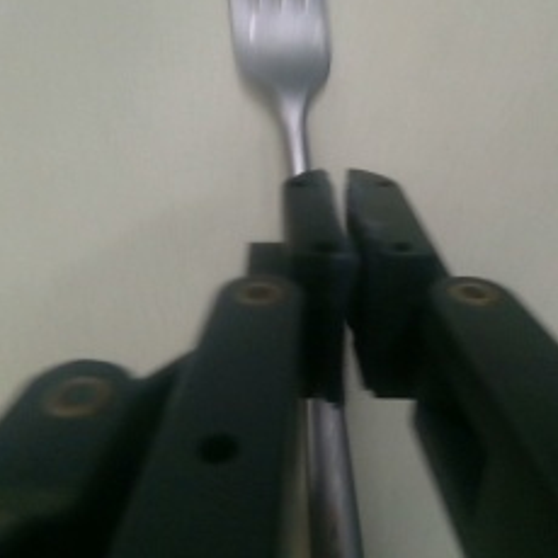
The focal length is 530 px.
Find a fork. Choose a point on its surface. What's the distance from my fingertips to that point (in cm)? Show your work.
Where the fingertips would meet: pixel (324, 244), depth ≈ 10.8 cm
Fork: pixel (277, 6), depth ≈ 12.8 cm
Ahead = object depth − fingertip depth = 12.8 − 10.8 = 2.0 cm
Right of the fingertips ≈ -1.0 cm
Down from the fingertips ≈ -5.9 cm
Straight-line distance = √(ahead² + right² + down²) = √(2.0² + (-1.0)² + (-5.9)²) = 6.3 cm
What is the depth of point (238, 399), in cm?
6.0
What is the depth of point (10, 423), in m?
0.059
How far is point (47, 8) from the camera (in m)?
0.123
